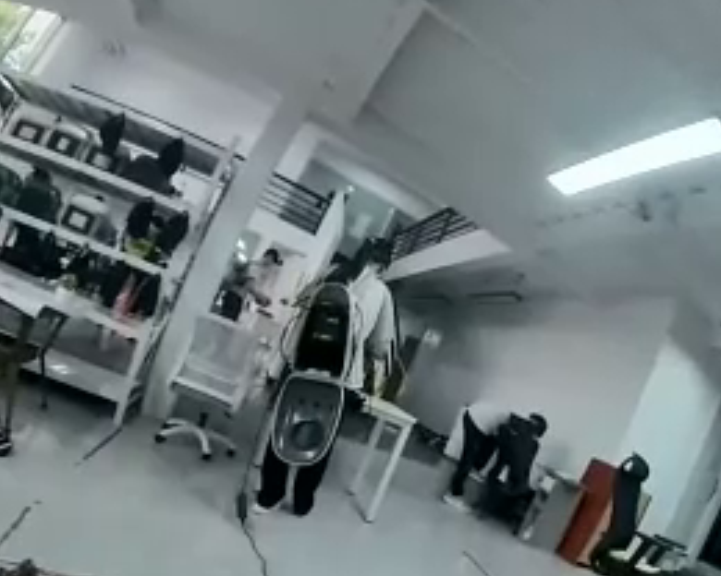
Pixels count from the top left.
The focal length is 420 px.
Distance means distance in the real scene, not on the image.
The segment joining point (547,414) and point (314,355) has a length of 3.2 m.
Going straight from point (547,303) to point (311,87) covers 3.5 m.
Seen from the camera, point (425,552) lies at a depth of 2.2 m.
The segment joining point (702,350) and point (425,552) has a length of 3.6 m.
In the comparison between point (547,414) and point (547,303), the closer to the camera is point (547,414).
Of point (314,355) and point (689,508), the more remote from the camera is point (689,508).
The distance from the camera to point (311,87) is 3.5 m.
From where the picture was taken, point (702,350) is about 3.5 m away.
